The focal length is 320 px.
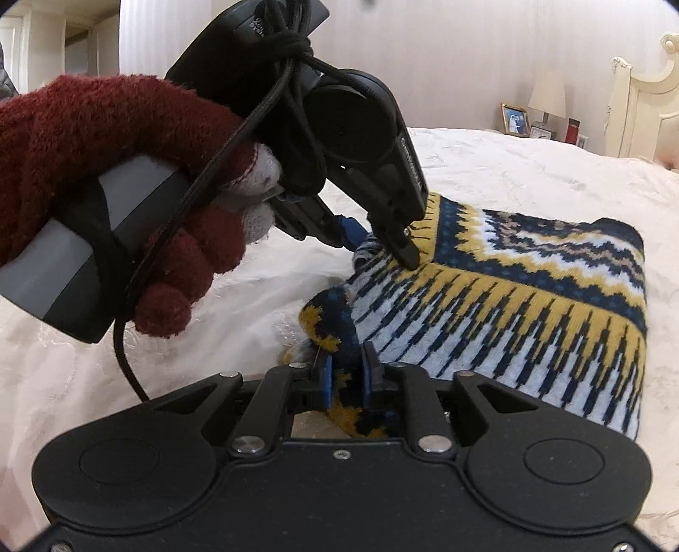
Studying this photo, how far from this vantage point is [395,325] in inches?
7.53

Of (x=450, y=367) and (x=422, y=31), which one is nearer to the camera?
(x=450, y=367)

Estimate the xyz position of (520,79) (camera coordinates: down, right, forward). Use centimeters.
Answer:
(-93.5, 78.9, 104.6)

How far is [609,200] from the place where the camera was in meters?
0.408

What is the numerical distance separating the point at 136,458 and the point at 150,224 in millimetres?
84

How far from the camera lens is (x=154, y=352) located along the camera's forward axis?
7.17 inches

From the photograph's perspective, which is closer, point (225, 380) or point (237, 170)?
point (225, 380)

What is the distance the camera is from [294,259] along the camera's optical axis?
0.264m

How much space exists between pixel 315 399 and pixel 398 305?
0.398ft

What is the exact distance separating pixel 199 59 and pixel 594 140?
1.480 m

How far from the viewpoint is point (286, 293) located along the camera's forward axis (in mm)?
227

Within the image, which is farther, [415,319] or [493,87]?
[493,87]

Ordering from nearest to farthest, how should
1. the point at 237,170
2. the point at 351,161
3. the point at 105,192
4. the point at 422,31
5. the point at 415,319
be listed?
1. the point at 105,192
2. the point at 237,170
3. the point at 351,161
4. the point at 415,319
5. the point at 422,31

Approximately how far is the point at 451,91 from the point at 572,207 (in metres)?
1.028

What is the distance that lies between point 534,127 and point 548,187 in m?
0.993

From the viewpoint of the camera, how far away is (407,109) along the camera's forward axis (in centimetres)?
114.5

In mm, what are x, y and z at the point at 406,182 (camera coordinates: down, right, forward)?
(-53, 31, 154)

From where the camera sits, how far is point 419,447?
0.186 feet

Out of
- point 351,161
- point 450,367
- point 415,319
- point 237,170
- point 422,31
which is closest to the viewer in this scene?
point 237,170

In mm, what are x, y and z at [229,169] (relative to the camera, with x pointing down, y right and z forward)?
(-43, -43, 107)

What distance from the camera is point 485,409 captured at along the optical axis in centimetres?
6.8

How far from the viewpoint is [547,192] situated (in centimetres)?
40.1

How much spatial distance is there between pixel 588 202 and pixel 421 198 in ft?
1.398
